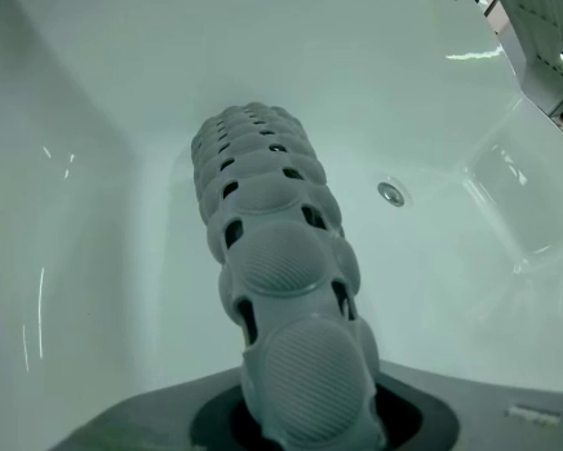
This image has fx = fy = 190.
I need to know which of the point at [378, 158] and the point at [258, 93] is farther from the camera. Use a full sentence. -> Between the point at [378, 158] and the point at [258, 93], the greater distance from the camera belongs to the point at [378, 158].
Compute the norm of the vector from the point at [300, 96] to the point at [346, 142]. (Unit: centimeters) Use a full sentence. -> The straight-line distance between the point at [300, 96] and the point at [346, 142] is 13.6 cm.
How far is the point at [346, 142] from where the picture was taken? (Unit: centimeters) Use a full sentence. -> Seen from the camera, the point at [346, 142] lies at a depth of 37.4 cm.
